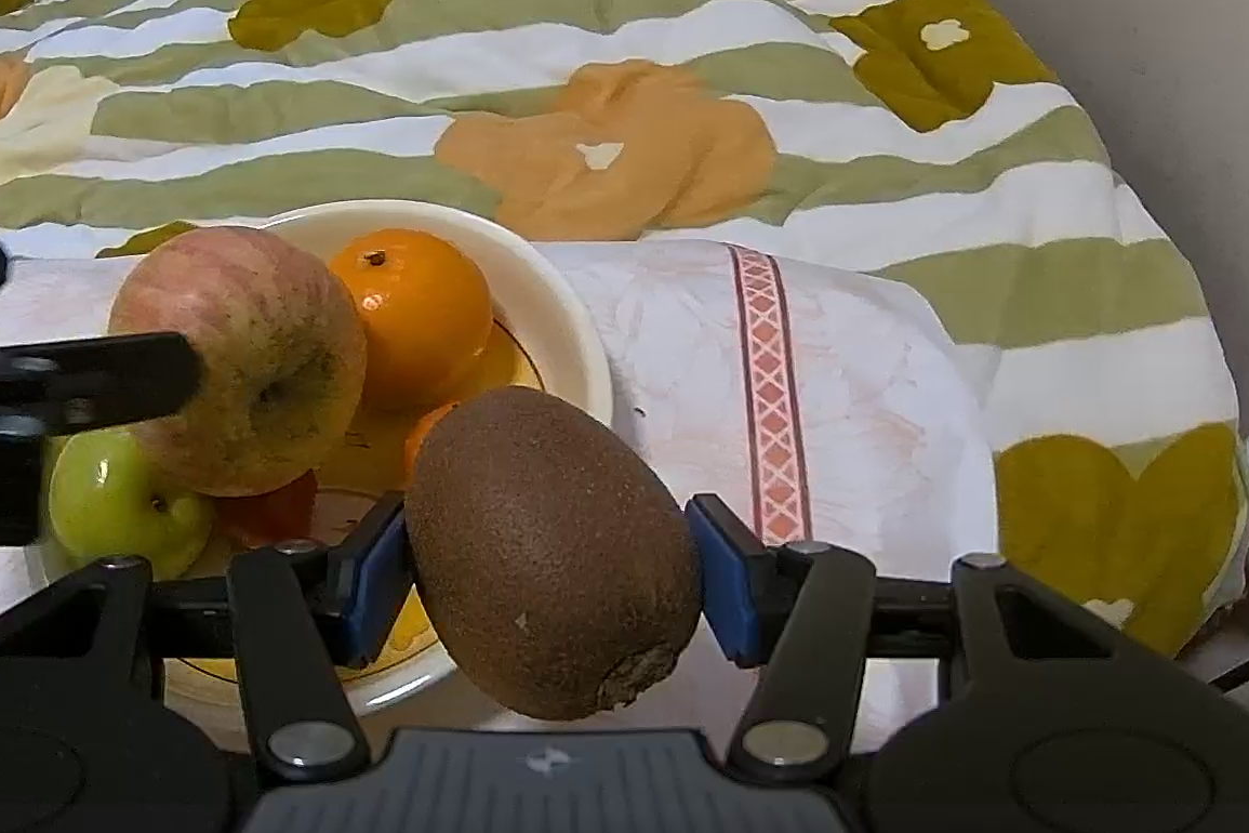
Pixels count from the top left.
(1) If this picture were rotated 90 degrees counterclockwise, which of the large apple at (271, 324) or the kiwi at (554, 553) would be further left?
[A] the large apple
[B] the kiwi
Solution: A
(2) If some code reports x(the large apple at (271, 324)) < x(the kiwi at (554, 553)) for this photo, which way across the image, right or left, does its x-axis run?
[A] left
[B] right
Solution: B
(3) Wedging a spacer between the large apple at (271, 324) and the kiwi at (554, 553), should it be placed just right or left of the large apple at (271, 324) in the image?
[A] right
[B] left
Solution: A
